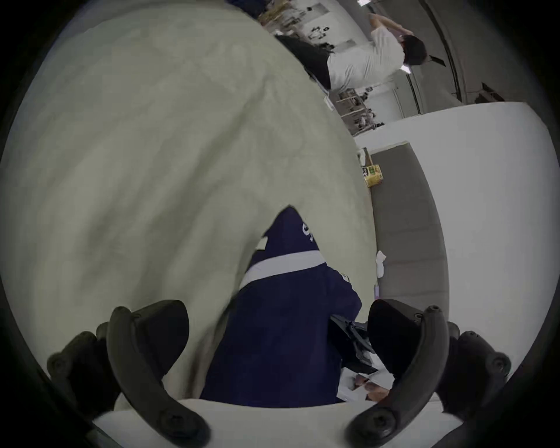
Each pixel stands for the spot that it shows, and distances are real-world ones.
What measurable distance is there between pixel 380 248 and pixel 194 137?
0.896m

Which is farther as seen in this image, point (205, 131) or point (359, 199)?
point (359, 199)

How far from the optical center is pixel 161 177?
0.110 m

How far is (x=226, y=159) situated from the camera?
163 mm

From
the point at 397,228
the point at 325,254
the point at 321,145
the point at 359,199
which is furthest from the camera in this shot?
the point at 397,228

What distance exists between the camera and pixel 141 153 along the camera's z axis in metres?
0.097

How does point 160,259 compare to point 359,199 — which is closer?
point 160,259

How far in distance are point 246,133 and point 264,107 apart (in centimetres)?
8.8

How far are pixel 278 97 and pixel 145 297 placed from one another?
0.377 metres

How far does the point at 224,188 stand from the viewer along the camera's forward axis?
6.15 inches

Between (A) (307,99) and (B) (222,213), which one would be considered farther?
(A) (307,99)

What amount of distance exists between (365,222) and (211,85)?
0.658 meters

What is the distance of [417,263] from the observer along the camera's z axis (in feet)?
1.970

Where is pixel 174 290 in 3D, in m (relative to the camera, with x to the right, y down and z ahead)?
(-0.081, 0.051, 0.105)

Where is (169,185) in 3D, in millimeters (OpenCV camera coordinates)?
(-91, -32, 114)

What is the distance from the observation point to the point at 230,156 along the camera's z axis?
0.550 feet

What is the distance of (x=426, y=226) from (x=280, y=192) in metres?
0.837

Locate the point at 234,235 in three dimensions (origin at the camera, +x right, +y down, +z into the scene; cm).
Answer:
(-4.4, 1.0, 15.8)

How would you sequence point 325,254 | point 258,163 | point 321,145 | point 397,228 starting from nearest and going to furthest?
point 258,163 → point 325,254 → point 321,145 → point 397,228

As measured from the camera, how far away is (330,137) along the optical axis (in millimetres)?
478

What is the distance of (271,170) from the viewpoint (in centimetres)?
21.6

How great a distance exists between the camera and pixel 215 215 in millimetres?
145

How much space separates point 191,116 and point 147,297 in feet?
0.565
